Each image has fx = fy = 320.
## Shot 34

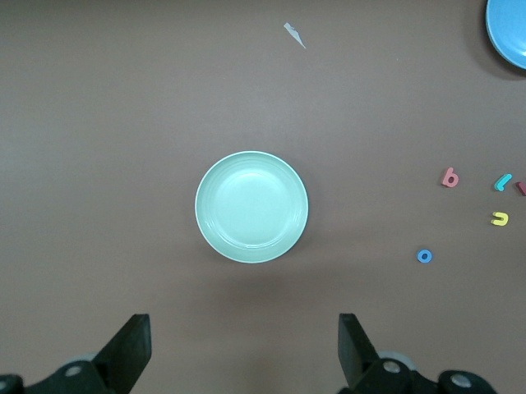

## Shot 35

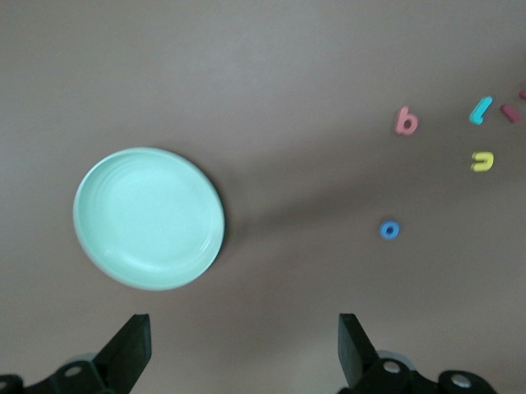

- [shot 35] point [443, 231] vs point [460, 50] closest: point [460, 50]
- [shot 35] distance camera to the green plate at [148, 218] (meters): 0.439
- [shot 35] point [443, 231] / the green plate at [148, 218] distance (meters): 0.414
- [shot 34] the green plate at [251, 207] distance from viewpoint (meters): 0.576
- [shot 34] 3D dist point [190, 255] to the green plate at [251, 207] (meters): 0.147
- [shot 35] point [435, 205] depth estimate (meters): 0.437
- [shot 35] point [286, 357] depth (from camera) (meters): 0.511
